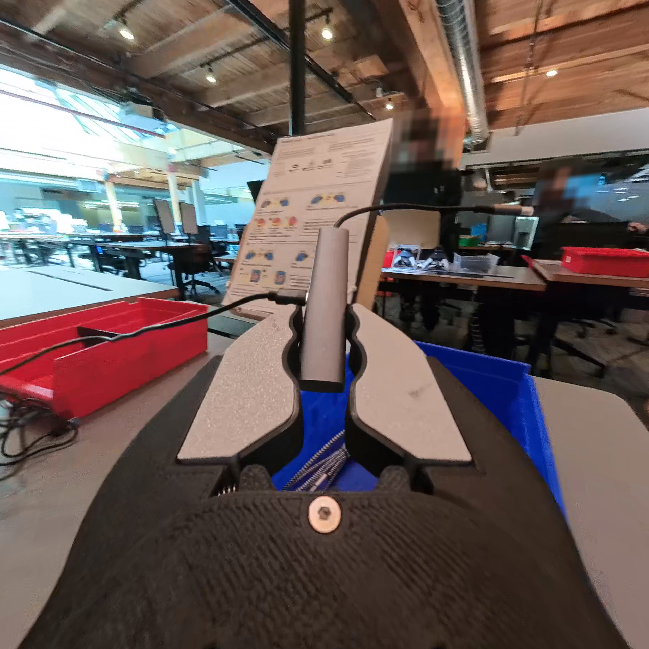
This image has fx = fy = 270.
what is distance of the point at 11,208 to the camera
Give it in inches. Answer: about 182.9in
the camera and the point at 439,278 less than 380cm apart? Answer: yes
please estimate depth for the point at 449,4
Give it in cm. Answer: about 218.8cm
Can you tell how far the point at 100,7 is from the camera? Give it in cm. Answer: about 326.1cm
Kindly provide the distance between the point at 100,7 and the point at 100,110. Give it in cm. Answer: about 204.4cm
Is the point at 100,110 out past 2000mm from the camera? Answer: yes
